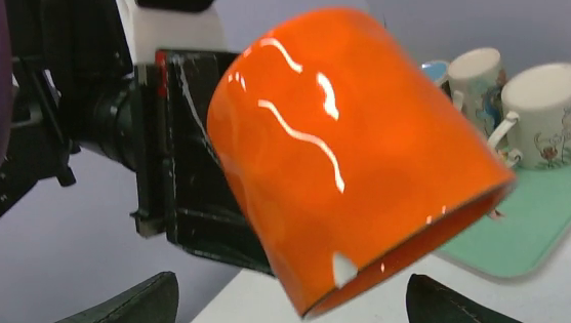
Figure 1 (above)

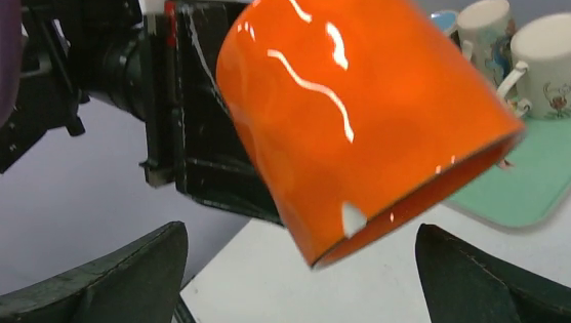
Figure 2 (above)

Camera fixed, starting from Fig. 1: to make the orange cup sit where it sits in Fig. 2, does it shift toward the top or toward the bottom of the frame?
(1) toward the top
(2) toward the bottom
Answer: 1
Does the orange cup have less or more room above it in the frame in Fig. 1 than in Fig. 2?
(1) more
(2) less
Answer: 1
